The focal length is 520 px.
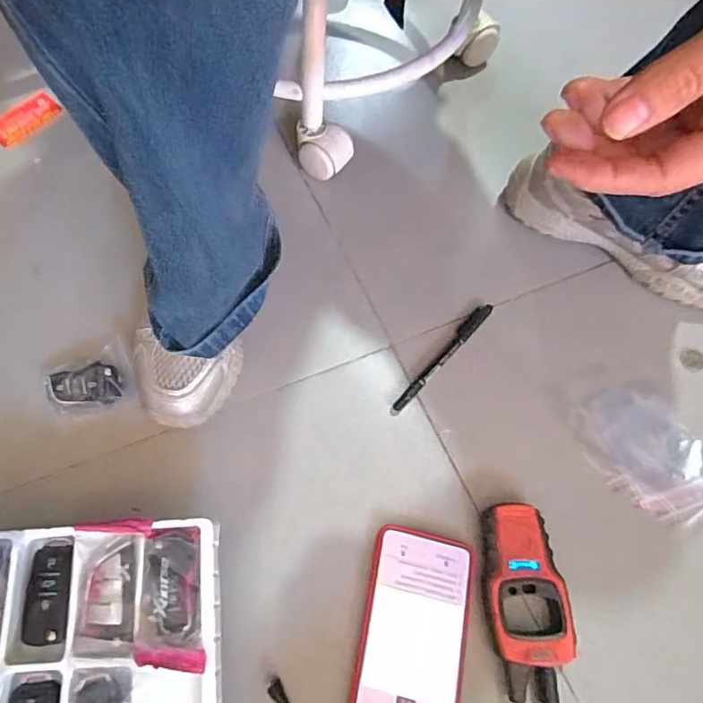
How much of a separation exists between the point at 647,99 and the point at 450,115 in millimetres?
478

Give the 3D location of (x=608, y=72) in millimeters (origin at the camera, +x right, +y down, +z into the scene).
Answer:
(334, -372, 753)

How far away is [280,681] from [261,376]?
9.76 inches

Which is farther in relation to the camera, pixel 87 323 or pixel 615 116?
pixel 87 323

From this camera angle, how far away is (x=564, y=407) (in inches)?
19.72

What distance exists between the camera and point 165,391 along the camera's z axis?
1.362 ft

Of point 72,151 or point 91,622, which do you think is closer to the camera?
point 91,622

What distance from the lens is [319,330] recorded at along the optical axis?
1.678 ft

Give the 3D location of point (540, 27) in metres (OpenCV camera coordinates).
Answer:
(0.255, -0.453, 0.774)

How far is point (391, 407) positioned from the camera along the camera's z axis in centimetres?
48.1

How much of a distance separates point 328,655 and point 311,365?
0.241 m

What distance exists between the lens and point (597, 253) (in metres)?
0.566

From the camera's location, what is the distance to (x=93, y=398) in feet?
1.426

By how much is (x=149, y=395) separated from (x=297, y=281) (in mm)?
193

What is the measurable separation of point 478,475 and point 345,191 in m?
0.322

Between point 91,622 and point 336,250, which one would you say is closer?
point 91,622

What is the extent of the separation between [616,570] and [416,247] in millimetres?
338

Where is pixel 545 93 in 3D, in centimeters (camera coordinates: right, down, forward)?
(26.3, -36.1, 77.5)

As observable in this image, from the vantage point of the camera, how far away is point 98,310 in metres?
0.483

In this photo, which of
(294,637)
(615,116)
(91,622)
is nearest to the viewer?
(615,116)

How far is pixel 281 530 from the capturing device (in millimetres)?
436

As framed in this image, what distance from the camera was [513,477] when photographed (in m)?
0.468

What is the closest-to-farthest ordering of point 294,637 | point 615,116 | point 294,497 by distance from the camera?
point 615,116 → point 294,637 → point 294,497
